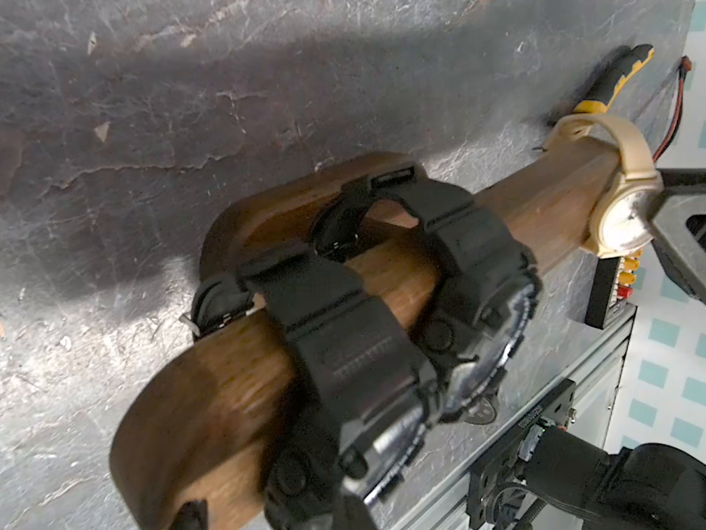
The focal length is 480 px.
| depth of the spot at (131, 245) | 15.7cm |
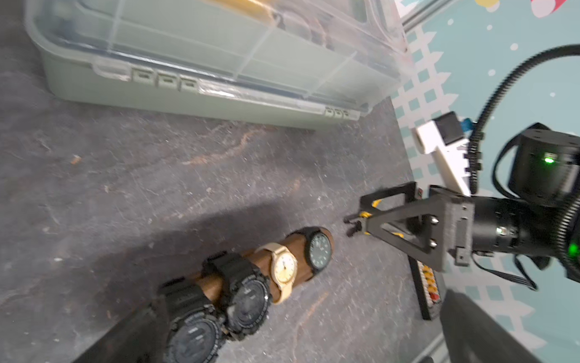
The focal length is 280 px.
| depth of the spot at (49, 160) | 28.6cm |
